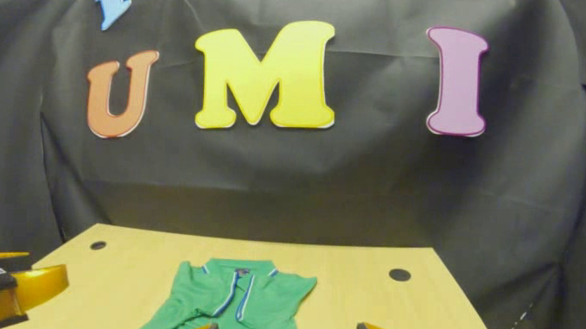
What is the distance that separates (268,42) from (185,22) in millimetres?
266

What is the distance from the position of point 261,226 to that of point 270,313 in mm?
315

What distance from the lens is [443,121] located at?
561 mm

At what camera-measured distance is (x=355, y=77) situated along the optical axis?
1.944 feet

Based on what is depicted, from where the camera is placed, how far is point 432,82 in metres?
0.551

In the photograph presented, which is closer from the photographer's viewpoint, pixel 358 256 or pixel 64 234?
pixel 358 256

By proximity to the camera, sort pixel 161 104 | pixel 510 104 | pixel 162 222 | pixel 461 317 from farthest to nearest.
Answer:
pixel 162 222, pixel 161 104, pixel 510 104, pixel 461 317

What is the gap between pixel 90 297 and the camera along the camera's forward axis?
39.9 cm

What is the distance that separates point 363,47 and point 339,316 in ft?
2.130

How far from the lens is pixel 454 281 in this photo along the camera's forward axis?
51.0 centimetres

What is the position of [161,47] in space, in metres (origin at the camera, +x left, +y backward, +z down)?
(0.365, -0.660, -0.395)

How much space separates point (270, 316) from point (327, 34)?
2.255 ft

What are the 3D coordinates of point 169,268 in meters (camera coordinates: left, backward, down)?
(0.294, -0.563, 0.267)

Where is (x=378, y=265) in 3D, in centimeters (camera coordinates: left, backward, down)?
(-21.1, -60.5, 27.1)

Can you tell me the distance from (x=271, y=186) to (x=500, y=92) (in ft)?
2.107

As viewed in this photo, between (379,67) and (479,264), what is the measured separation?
2.054 feet

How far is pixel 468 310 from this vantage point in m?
0.400

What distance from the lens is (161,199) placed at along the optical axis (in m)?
0.720

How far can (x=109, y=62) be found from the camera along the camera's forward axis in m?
0.687

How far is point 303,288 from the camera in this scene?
1.653 feet

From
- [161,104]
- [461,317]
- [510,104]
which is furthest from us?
[161,104]

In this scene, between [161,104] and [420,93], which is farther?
[161,104]

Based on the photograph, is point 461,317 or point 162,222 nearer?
point 461,317
